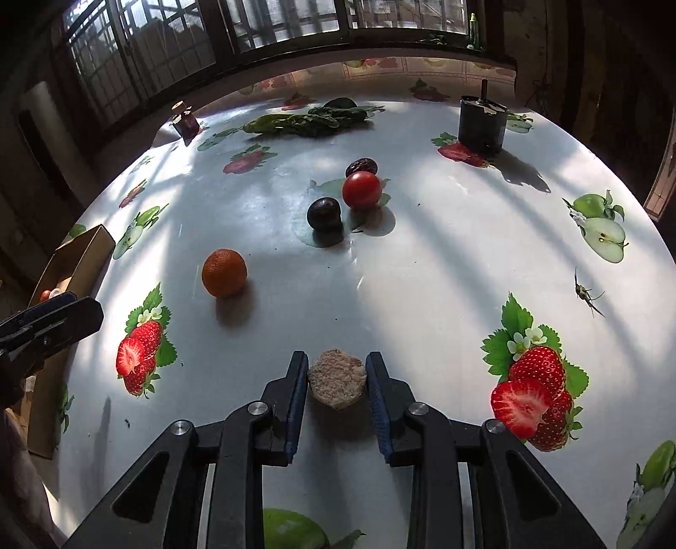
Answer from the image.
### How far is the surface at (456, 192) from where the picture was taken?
Close to 193 mm.

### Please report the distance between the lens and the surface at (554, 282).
Maybe 130 mm.

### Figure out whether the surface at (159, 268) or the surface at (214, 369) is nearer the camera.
Should be the surface at (214, 369).

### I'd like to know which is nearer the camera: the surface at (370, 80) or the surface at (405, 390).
The surface at (405, 390), by the look of it.

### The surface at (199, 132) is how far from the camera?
466 mm or so.

